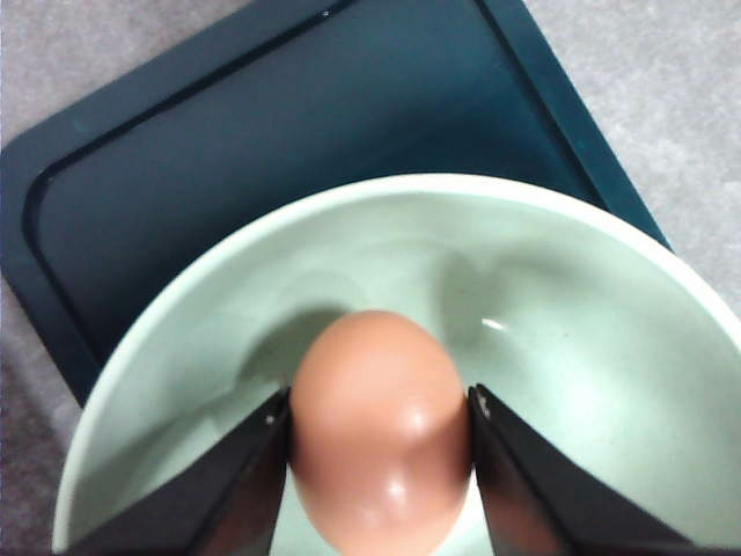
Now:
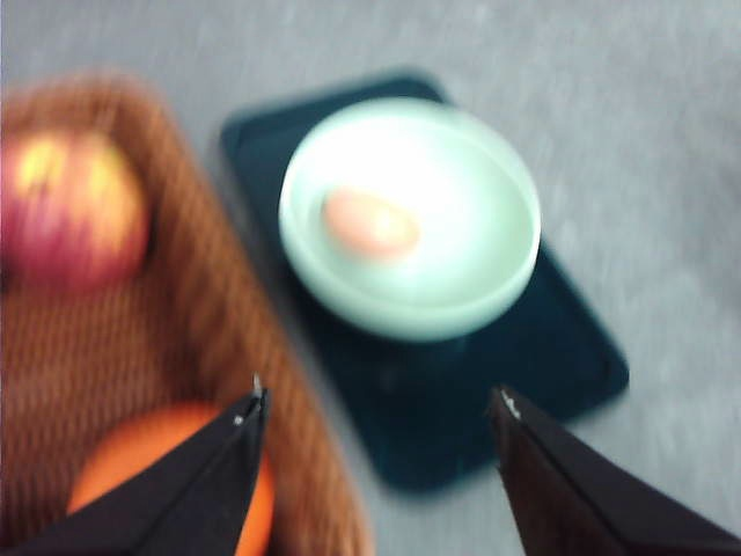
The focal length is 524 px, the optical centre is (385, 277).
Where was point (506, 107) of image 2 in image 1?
out of view
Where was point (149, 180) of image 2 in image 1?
out of view
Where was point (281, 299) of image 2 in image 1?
out of view
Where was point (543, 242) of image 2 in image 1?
out of view
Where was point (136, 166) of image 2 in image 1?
out of view
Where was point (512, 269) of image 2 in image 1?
out of view
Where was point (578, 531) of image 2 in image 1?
on the gripper
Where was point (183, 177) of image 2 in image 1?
out of view
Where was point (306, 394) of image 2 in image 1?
out of view
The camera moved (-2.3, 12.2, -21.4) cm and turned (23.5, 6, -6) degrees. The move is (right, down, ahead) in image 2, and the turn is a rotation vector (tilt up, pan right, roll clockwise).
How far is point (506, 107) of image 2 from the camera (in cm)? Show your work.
In image 1: out of view, so can't triangulate
Depth by eye ≈ 39.9 cm
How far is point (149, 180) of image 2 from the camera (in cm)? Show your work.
In image 1: out of view, so can't triangulate
Depth by eye ≈ 27.1 cm
